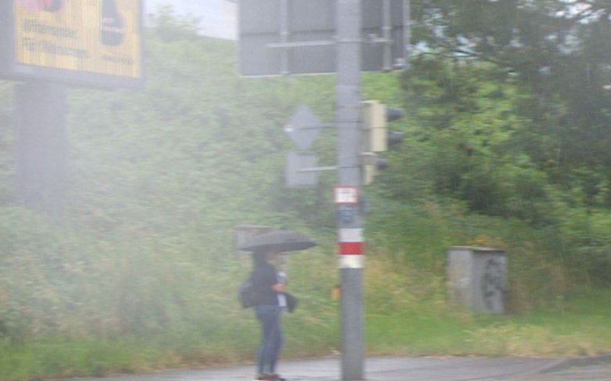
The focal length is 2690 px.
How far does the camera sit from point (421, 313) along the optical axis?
129 ft

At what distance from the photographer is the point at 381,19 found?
30.5 m

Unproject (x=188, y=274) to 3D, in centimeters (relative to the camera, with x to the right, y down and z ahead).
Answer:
(-146, 105, 3374)

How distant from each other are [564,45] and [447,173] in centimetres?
749

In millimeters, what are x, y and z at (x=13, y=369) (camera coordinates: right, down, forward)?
(-3212, 1957, 29602)

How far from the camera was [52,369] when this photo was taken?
2987cm

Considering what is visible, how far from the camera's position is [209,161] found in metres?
45.2

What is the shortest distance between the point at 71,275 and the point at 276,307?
3.87 m

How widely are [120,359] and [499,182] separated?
80.7ft

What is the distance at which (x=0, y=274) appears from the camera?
31098 mm

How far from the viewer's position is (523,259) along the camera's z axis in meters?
44.8

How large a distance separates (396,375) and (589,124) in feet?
61.6

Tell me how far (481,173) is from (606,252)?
14.6ft

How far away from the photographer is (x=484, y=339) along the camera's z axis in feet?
117

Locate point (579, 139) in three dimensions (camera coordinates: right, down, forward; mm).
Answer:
(4997, -920, 48943)

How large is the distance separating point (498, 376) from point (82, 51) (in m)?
8.06

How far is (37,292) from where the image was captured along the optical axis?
102 ft

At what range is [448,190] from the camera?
53.6 metres
